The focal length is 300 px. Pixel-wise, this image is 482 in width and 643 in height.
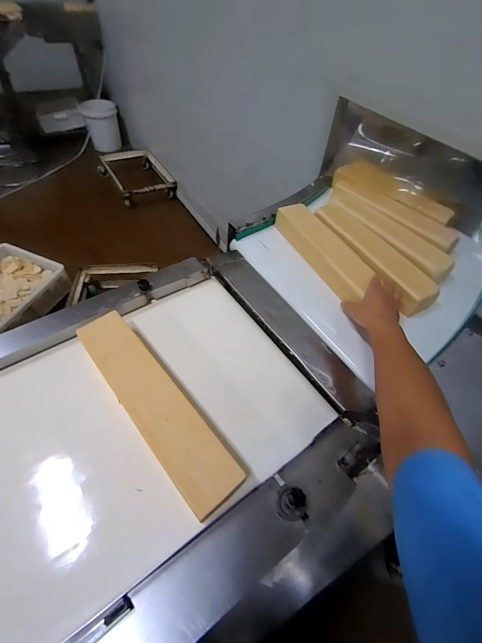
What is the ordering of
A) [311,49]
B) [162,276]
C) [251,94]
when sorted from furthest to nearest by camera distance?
[251,94] > [311,49] > [162,276]

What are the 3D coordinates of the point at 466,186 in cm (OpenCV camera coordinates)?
(65.7, -39.3, 87.3)

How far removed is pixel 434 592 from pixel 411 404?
166 mm

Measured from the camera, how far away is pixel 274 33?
186.6cm

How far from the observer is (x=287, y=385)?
53.2 cm

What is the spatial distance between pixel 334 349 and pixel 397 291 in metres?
0.17

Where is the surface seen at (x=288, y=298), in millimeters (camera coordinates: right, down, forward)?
(105, -51, 656)

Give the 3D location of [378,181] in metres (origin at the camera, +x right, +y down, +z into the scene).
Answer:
(0.420, -0.426, 0.912)

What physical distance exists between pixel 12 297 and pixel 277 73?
2.31m

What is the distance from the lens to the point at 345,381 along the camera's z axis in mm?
553

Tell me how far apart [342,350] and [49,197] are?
8.451ft

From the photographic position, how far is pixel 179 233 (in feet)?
7.34

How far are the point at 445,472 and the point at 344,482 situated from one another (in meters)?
0.19

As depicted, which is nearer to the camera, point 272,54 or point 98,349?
point 98,349

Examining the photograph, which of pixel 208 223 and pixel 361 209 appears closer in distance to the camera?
pixel 361 209

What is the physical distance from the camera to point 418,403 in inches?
13.41

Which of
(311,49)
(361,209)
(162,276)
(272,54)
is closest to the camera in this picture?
(162,276)

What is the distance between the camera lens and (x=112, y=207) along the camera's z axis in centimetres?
231.9

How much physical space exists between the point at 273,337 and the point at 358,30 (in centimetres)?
187.1

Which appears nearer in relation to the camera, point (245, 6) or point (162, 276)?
point (162, 276)

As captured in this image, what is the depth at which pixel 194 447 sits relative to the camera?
409 mm

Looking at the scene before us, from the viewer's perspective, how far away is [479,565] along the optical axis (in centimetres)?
23.4

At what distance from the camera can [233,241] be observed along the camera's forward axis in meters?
0.77
